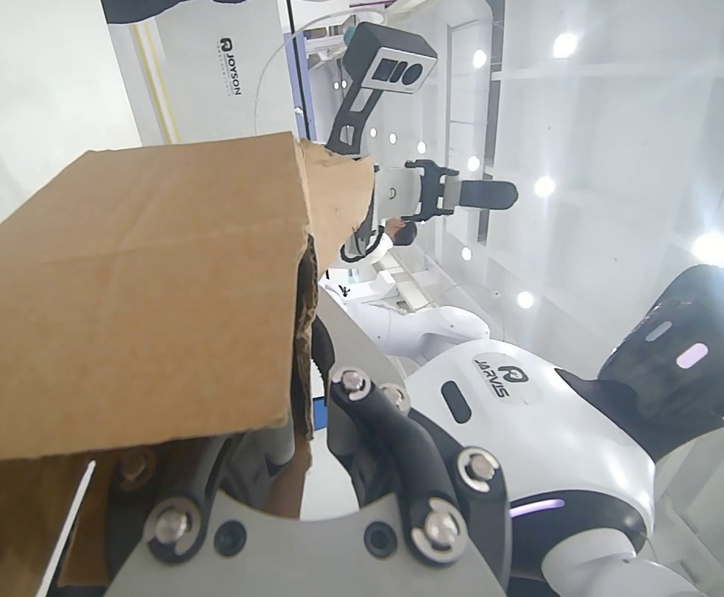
- How much is the distance from the point at <658, 101> to the point at <535, 531>, in centimetres? Format: JSON
- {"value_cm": 474}
- closer one? the point at <639, 410> / the point at <658, 101>
Format: JSON
- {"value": "point at <639, 410>"}
- From this vantage point, how far off is the point at <620, 45>, in centimetres? Format: JSON
- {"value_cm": 370}
